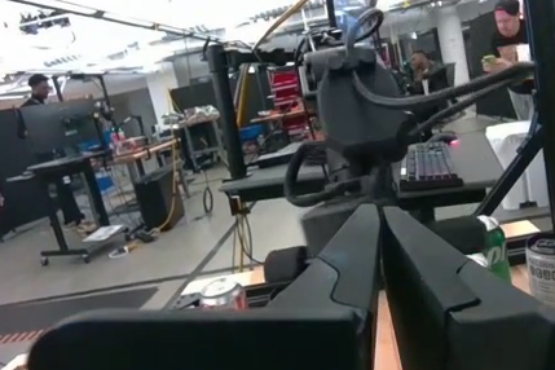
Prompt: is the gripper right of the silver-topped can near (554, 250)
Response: no

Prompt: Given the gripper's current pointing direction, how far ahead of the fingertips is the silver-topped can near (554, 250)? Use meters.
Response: roughly 0.297 m

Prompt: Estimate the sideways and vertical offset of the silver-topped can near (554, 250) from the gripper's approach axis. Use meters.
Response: 0.223 m right / 0.204 m down

